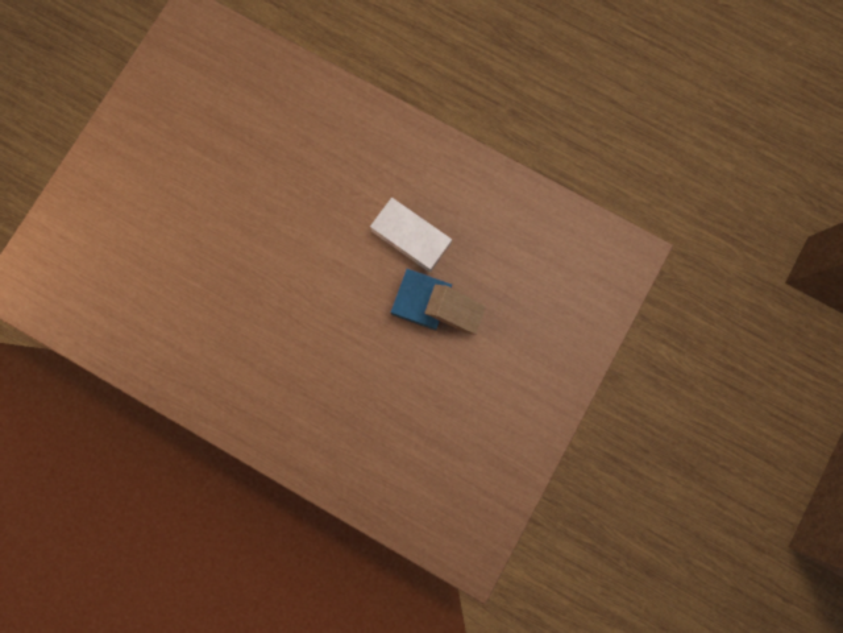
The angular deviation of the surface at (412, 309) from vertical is 90°.
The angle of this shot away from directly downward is 7°.
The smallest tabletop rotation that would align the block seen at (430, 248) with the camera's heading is 52°.
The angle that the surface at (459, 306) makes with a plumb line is 49°.
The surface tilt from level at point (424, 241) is 0°.
